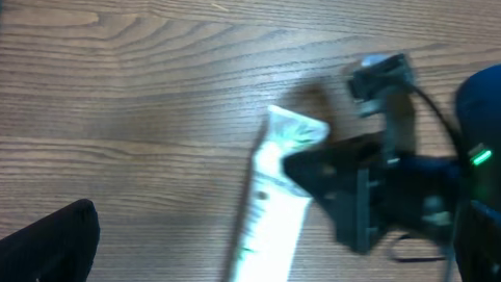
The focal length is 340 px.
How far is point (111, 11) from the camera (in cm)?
32.6
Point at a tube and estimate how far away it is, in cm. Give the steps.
Pixel: (278, 201)
Edges: (248, 194), (305, 209)
Size in pixels = √((305 − 248)² + (209 − 194)²) = 59 px
Physical size ≈ 5.7 cm
Depth = focal length × physical size / size in pixels = 340 × 5.7 / 59 = 32.8 cm
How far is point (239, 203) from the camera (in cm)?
33.6
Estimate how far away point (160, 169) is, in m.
0.325
